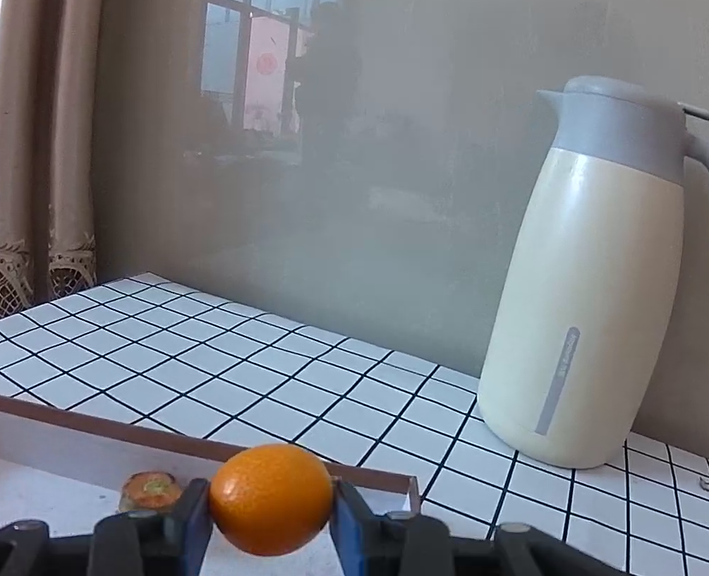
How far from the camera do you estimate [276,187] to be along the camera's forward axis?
561 mm

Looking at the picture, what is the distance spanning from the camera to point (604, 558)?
0.881 ft

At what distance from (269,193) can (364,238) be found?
0.120m

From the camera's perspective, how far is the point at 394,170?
506 millimetres

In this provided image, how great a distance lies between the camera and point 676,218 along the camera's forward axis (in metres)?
0.316

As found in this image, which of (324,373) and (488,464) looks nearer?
(488,464)

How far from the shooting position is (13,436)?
24.9 centimetres

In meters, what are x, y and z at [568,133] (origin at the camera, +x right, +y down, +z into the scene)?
(0.153, -0.112, 0.341)

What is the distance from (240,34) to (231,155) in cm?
14.4

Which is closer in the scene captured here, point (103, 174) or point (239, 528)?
point (239, 528)

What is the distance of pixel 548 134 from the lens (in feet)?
1.442

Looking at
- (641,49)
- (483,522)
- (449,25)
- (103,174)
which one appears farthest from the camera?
(103,174)

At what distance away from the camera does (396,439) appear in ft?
1.204

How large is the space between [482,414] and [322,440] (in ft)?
0.457

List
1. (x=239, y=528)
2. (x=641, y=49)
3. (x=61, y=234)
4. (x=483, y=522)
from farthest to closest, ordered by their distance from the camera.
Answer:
(x=61, y=234) → (x=641, y=49) → (x=483, y=522) → (x=239, y=528)

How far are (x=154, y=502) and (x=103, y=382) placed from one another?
17.6cm

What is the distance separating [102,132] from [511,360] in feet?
1.955

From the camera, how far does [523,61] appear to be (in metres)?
0.434

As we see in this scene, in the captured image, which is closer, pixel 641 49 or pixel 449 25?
pixel 641 49

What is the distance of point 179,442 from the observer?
25.0cm

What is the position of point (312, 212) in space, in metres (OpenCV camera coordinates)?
(-0.043, -0.079, 0.549)

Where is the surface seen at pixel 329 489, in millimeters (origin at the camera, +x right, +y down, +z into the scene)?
(-6, 52, 131)
